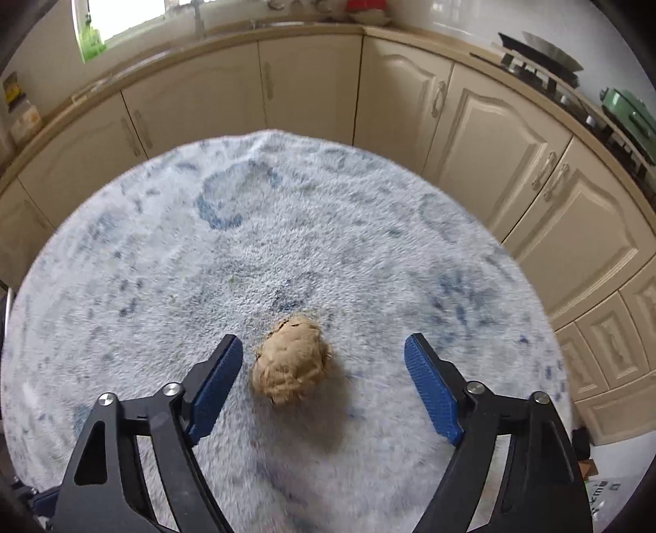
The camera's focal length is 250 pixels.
Q1. Which has the lower depth value, the panelled cabinet doors near (488, 135) or pixel (192, 324)? Reply in plain English.
A1. Pixel (192, 324) is nearer the lens.

Q2. Which has the lower depth value, pixel (305, 168) or pixel (333, 85)? Reply in plain English.
A2. Pixel (305, 168) is nearer the lens.

Q3. Which has the lower depth value, pixel (146, 439) or pixel (180, 103)? Reply in plain English.
A3. Pixel (146, 439) is nearer the lens.

Q4. Which has the lower depth value, pixel (402, 249) or pixel (334, 389)? Reply in plain English.
A4. Pixel (334, 389) is nearer the lens.

Q5. Find the distance between pixel (305, 168) and the panelled cabinet doors near (488, 135). Give it in millimetres. Reply in plain English.
A5. Roughly 694 millimetres in a straight line.

